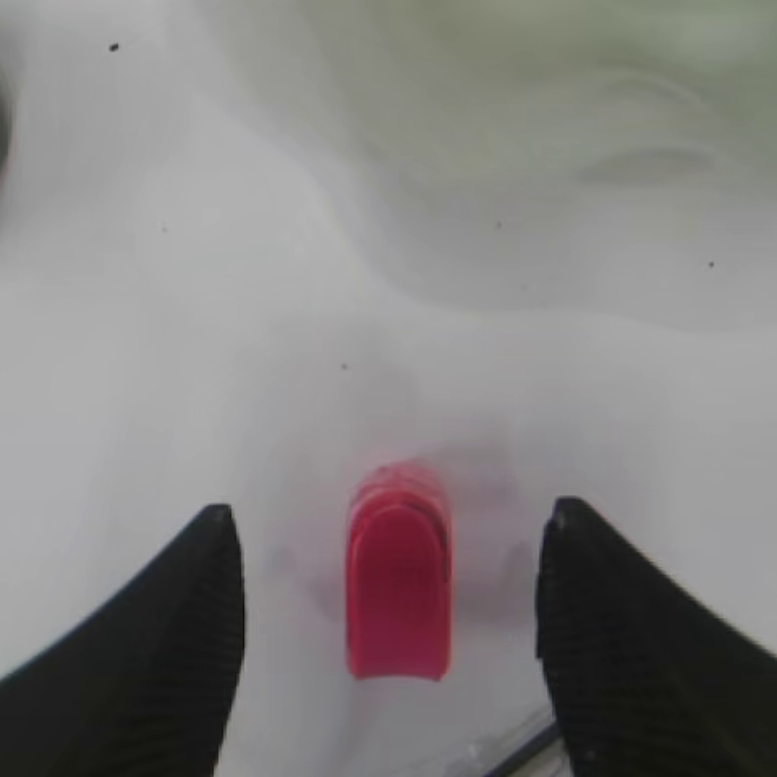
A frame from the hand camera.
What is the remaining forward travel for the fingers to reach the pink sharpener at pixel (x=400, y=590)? ~1.1 cm
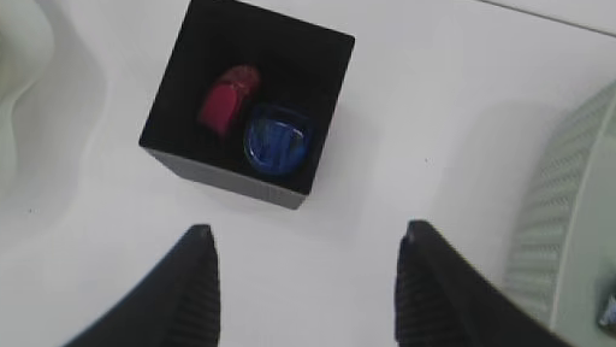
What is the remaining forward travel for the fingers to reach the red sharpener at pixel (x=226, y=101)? ~16.2 cm
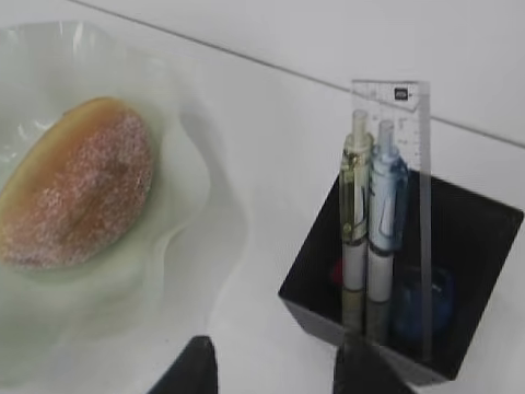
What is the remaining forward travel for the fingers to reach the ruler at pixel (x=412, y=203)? ~11.1 cm
